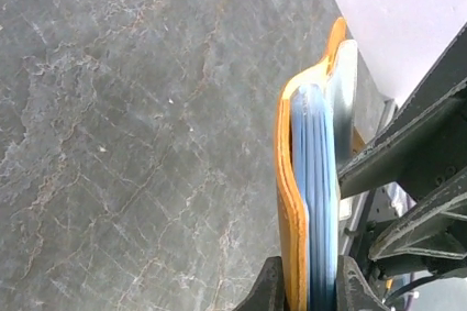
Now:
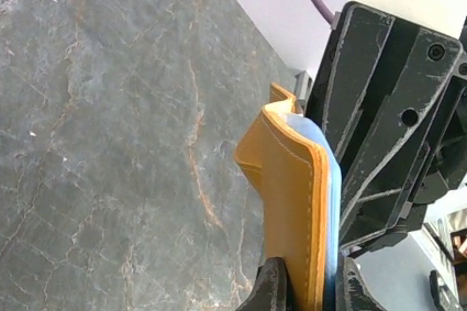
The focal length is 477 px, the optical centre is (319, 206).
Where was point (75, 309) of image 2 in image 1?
[179, 265]
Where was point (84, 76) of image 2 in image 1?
[216, 61]
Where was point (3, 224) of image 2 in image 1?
[137, 174]
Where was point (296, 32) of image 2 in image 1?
[394, 60]
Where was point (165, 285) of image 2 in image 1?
[252, 264]
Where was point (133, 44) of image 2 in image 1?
[258, 42]
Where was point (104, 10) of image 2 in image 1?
[241, 7]
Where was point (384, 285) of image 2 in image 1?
out of view
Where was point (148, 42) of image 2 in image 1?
[270, 43]
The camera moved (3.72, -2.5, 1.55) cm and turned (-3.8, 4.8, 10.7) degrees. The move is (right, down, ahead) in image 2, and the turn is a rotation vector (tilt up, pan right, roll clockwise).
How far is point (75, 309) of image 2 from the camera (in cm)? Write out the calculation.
Match in image 1: (179, 265)
Lens distortion: small
With the camera's turn undone = (179, 265) rotated by (3.8, -4.8, -10.7) degrees = (147, 264)
Shift in x = 147 - 75 = 72 px
Pixels from centre = 147 - 319 = -172 px
Depth = (focal length * move right - pixels from centre * move ahead) / shift = (477 * 3.72 - (-172) * 1.55) / 72 = (1774.44 - (-266.6)) / 72 = 2041.04 / 72 = 28.3 cm
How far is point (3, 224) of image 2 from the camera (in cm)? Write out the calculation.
Match in image 1: (137, 174)
Lens distortion: small
With the camera's turn undone = (137, 174) rotated by (3.8, -4.8, -10.7) degrees = (83, 180)
Shift in x = 83 - 3 = 80 px
Pixels from centre = 83 - 319 = -236 px
Depth = (focal length * move right - pixels from centre * move ahead) / shift = (477 * 3.72 - (-236) * 1.55) / 80 = (1774.44 - (-365.8)) / 80 = 2140.24 / 80 = 26.8 cm
